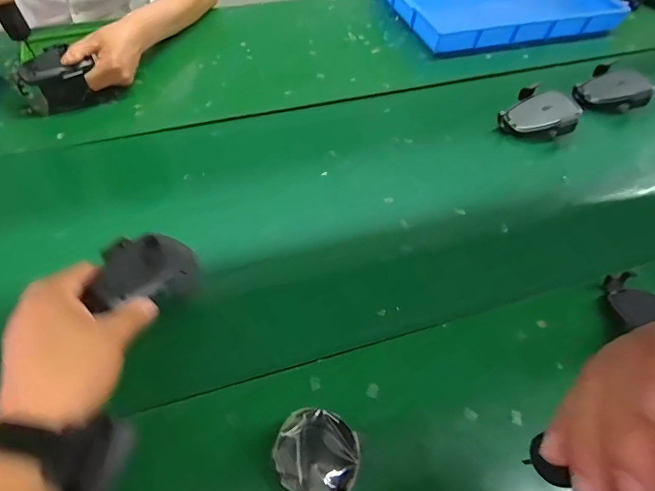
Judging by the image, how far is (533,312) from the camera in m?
0.49

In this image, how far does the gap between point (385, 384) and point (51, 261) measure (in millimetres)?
416

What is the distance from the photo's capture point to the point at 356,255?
1.843 ft

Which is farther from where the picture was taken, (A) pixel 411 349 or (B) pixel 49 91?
(B) pixel 49 91

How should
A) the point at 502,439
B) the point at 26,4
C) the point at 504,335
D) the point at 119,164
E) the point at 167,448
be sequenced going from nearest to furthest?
1. the point at 167,448
2. the point at 502,439
3. the point at 504,335
4. the point at 119,164
5. the point at 26,4

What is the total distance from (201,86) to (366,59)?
303 mm

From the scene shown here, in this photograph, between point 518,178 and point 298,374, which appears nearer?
point 298,374

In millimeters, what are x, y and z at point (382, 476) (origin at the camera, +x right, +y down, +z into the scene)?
(46, 204, 396)

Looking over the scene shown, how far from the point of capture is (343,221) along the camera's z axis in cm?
57.4

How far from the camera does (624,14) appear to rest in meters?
0.87

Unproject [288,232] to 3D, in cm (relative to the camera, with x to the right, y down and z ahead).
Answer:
(-5.6, -1.8, 57.8)

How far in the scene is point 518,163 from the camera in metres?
0.70

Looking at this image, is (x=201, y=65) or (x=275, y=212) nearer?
(x=275, y=212)

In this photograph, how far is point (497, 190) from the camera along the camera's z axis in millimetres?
767

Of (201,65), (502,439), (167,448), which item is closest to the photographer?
(167,448)

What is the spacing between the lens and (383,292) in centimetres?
56.5

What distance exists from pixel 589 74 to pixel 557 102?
131 millimetres

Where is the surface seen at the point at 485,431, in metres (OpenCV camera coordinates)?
(0.139, 0.167, 0.413)

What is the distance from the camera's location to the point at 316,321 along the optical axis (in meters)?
0.58

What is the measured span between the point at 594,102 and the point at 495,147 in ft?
0.64

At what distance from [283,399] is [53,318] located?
22.0 centimetres

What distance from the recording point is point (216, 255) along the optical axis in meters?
0.58

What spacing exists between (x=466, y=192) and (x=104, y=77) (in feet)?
2.10
